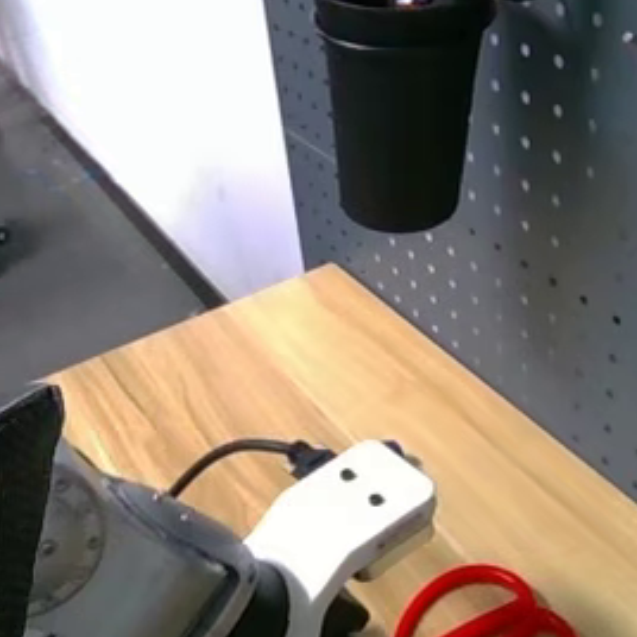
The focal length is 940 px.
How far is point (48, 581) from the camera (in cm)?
30.1
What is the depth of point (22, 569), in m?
0.091
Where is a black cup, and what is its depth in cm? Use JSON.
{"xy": [400, 62], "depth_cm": 40.7}
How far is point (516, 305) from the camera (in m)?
0.586
